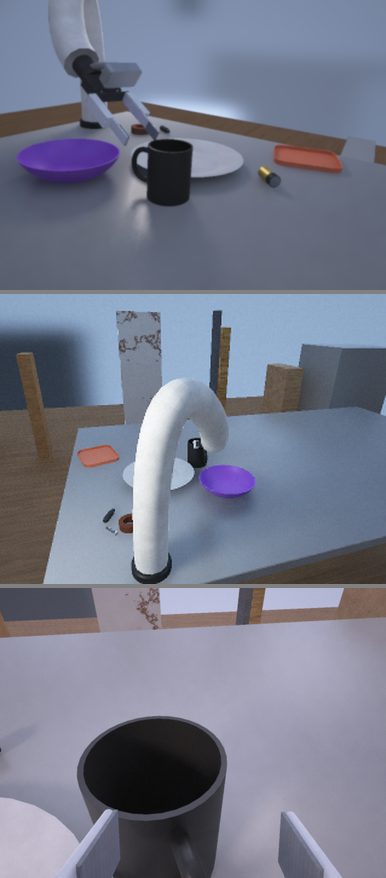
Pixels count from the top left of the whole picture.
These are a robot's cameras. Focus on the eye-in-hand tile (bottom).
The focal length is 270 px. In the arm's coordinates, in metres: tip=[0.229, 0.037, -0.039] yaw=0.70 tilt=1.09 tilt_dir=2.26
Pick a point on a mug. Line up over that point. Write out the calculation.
Mug: pixel (156, 783)
Spot straight below the gripper: (197, 857)
Offset right in the picture: about -0.032 m
Offset up in the picture: about 0.080 m
Picture right, in the arm's axes = (cos(yaw), sin(yaw)) = (cos(0.70), sin(0.70)) = (0.765, 0.644)
Picture up, in the arm's axes = (-sin(yaw), cos(yaw)) = (-0.644, 0.765)
Move = offset right * picture right + offset up * picture up = -0.032 * (0.765, 0.644) + 0.080 * (-0.644, 0.765) = (-0.076, 0.041) m
New position = tip + move = (0.229, 0.037) + (-0.076, 0.041) = (0.153, 0.078) m
Length of the move = sqrt((-0.076)^2 + 0.041^2) = 0.086 m
Lined up to begin with (within 0.02 m)? 0.086 >= 0.02, so no
